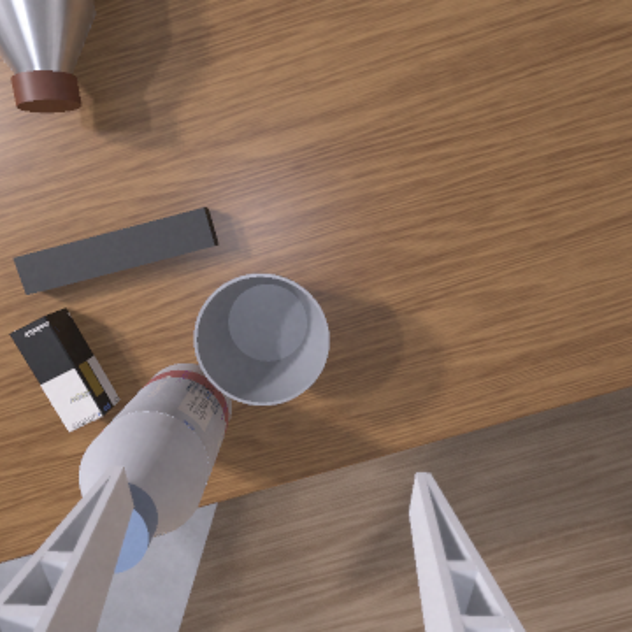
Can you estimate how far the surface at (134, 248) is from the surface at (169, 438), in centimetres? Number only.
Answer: 11.8
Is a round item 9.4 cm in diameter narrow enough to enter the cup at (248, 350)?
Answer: no
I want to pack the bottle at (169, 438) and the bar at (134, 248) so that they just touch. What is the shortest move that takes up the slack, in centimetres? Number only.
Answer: 6.2
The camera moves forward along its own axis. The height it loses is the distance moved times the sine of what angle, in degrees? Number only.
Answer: 79
